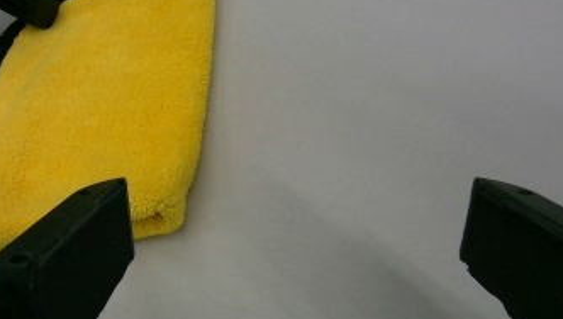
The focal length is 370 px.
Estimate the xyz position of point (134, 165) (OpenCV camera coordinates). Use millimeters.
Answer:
(-65, 3, 159)

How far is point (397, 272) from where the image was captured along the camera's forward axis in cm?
13.5

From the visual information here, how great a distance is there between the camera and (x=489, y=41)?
0.192m

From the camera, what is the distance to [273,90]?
0.646 feet

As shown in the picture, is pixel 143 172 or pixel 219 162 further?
pixel 219 162

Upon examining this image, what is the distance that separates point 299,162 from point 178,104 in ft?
0.222

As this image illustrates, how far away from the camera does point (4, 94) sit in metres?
0.205

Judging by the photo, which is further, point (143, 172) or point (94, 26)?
point (94, 26)

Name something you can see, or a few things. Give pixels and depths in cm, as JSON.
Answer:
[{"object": "cloth", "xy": [72, 107], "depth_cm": 18.8}]

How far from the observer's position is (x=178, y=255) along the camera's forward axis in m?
0.152

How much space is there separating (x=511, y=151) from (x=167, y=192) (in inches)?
5.60

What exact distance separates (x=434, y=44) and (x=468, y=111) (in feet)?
0.152

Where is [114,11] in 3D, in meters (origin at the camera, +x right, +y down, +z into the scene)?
(-0.110, -0.097, 0.237)

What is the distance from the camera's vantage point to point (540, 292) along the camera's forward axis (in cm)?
7.5

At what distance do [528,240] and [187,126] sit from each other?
139mm

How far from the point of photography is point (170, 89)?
0.623 feet

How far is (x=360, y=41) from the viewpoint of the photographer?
0.207 m

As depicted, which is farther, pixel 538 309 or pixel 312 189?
pixel 312 189
